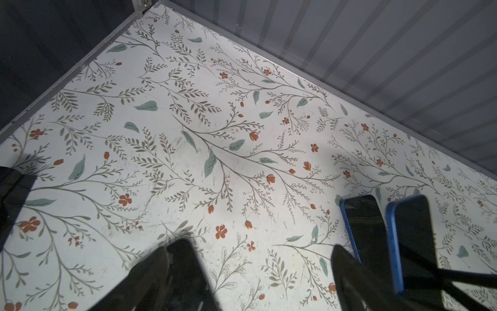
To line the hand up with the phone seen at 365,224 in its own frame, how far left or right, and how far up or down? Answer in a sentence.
The in-plane displacement from the gripper axis to the phone seen at 365,224 amounts to 0.190 metres to the right and 0.132 metres down.
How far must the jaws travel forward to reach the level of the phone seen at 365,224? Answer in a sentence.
Only counting the approach direction, the phone seen at 365,224 is forward of the fingertip plane by 0.143 metres.
